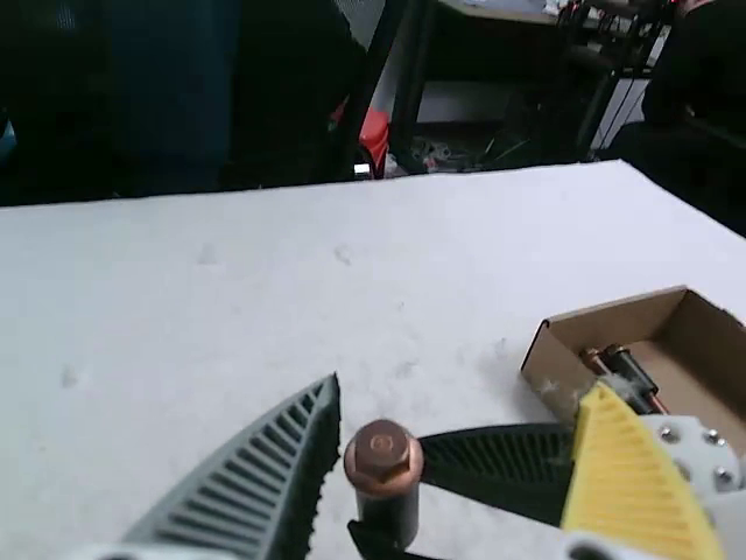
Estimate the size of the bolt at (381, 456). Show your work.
Physical span: about 1.6 cm
Edges: (381, 420), (381, 482)
Span in pixels = 482 - 420 = 62 px
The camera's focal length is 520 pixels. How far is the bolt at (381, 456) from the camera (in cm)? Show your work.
Distance = focal length * physical span / span in pixels = 520 * 1.6 / 62 = 13.4 cm
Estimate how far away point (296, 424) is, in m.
0.11
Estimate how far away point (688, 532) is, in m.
0.08
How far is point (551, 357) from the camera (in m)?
0.35
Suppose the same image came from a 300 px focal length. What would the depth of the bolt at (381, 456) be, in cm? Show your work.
Distance = focal length * physical span / span in pixels = 300 * 1.6 / 62 = 7.7 cm
